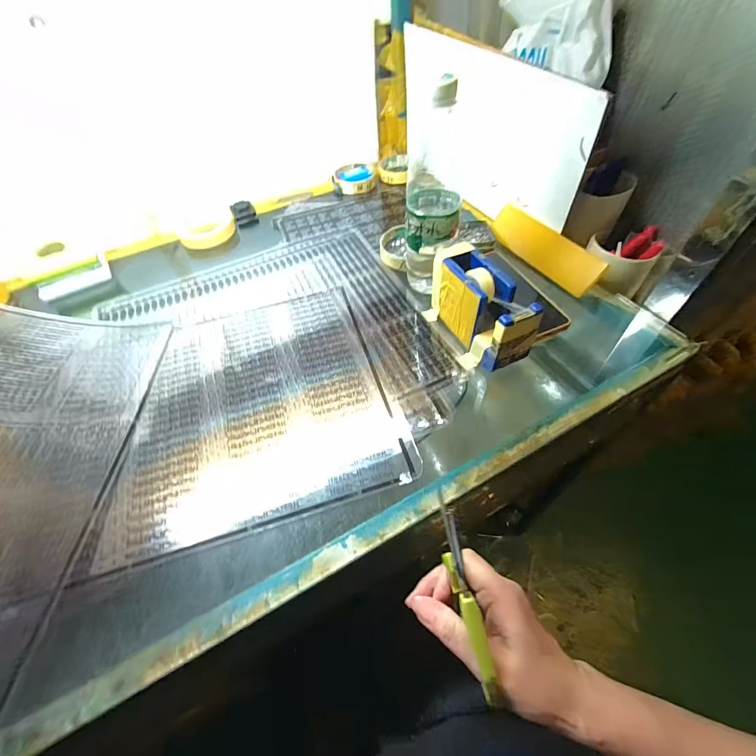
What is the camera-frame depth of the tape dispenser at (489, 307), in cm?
39.0
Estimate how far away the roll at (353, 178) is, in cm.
69.9
